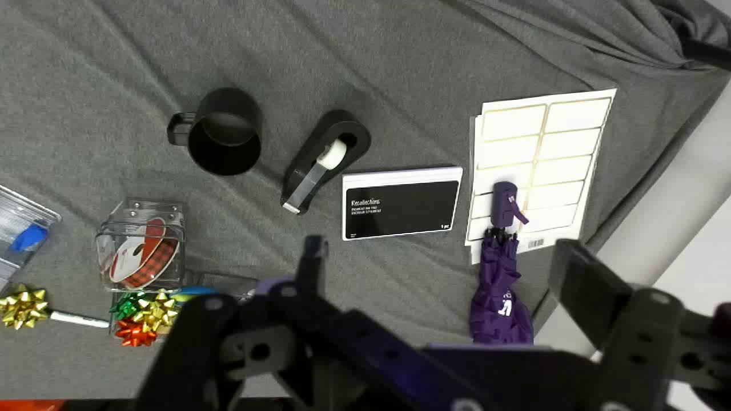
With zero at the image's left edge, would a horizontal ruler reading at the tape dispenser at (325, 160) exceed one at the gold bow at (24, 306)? Yes.
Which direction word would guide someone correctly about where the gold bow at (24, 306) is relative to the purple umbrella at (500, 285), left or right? Left.
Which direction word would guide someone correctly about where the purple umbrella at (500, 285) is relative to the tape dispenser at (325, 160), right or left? Right.
